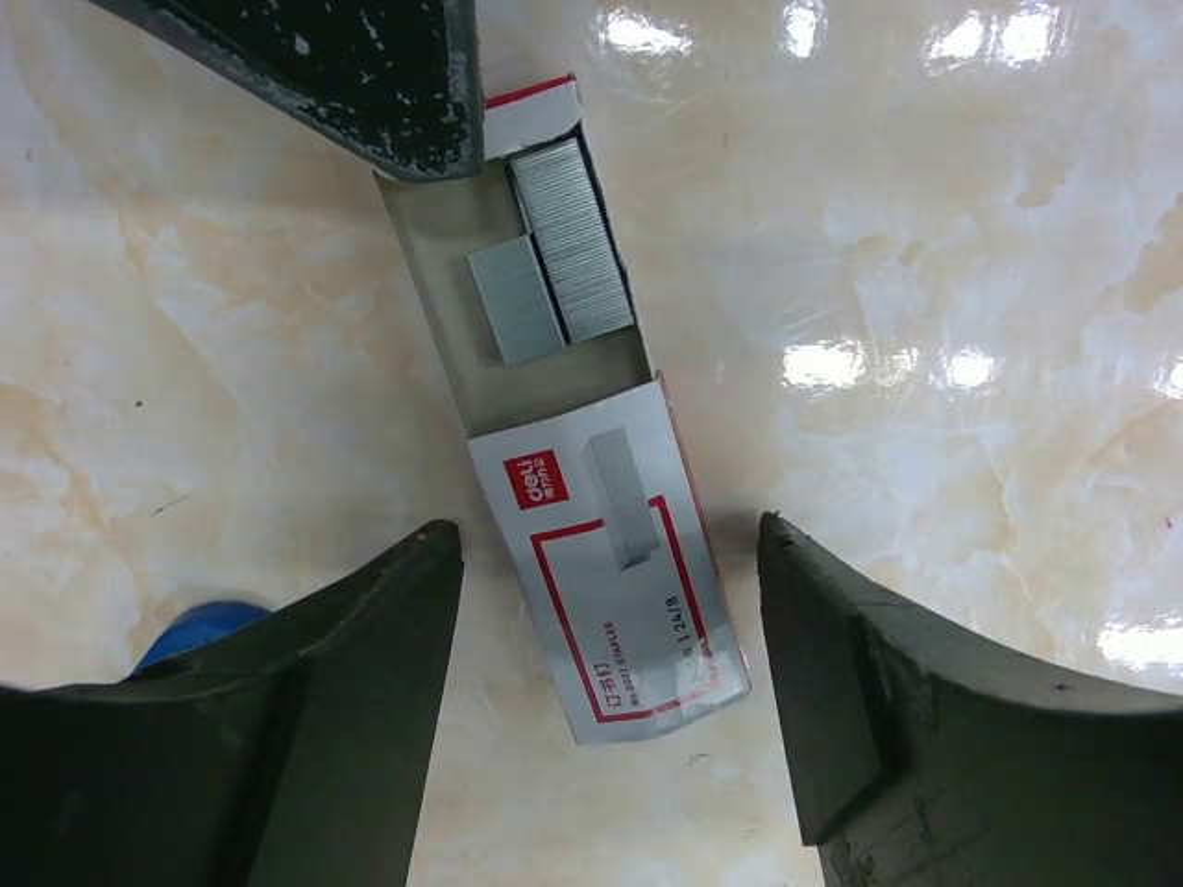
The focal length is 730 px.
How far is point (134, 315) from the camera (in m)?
0.144
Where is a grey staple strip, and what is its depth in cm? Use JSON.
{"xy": [551, 176], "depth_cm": 12.5}
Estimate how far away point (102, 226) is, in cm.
13.9
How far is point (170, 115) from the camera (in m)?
0.133
